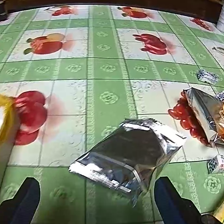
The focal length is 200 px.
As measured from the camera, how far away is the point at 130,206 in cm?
16.3

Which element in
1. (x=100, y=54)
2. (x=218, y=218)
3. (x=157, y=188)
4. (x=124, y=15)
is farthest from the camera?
(x=124, y=15)

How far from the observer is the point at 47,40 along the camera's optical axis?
361 millimetres

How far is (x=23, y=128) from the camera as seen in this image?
8.31 inches

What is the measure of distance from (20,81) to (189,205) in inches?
10.50

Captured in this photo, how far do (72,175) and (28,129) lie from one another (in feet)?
0.252

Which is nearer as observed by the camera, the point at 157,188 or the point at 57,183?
the point at 157,188

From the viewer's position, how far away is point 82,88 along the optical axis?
266mm

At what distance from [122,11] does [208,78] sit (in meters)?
0.328

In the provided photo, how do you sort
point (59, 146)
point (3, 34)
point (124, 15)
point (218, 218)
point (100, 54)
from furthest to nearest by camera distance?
point (124, 15) → point (3, 34) → point (100, 54) → point (59, 146) → point (218, 218)

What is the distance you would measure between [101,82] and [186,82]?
0.442 ft

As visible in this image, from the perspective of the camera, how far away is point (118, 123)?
22.8 centimetres

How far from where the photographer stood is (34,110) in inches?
9.15

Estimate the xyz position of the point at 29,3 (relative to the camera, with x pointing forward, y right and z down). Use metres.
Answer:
(1.010, -0.482, -0.668)

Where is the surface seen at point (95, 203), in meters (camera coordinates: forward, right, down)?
(0.163, -0.014, 0.080)

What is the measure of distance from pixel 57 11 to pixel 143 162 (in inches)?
18.64

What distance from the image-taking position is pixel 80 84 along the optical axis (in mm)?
271

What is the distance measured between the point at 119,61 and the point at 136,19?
22.5 centimetres

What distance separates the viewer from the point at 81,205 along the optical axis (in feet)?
0.523

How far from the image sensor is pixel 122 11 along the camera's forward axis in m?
0.509

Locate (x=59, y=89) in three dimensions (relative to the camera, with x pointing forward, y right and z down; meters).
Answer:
(0.261, -0.070, -0.031)

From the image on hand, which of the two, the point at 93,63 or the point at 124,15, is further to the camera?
the point at 124,15

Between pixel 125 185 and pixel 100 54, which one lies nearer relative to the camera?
pixel 125 185
